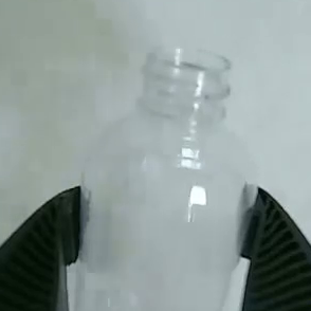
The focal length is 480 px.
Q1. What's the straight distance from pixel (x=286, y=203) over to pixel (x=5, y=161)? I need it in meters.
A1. roughly 0.108 m

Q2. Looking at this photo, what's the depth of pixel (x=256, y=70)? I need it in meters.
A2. roughly 0.169 m

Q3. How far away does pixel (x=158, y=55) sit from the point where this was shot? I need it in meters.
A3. roughly 0.163 m

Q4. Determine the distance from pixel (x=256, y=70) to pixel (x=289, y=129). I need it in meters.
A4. roughly 0.027 m

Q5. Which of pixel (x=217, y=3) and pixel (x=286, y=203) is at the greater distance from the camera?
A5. pixel (x=286, y=203)

